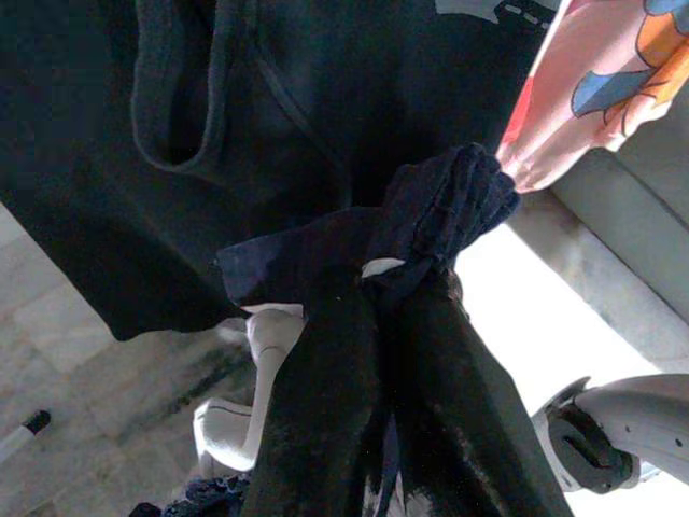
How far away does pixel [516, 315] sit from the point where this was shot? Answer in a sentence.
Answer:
In camera coordinates, pixel [516, 315] has a depth of 85.3cm.
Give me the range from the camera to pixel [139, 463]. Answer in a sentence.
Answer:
Pixel [139, 463] appears at a camera distance of 69.8cm.
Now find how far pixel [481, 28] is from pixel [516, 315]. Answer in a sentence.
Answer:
Pixel [481, 28] lies at a distance from pixel [516, 315] of about 72.2cm.
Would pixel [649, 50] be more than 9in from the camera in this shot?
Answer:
Yes
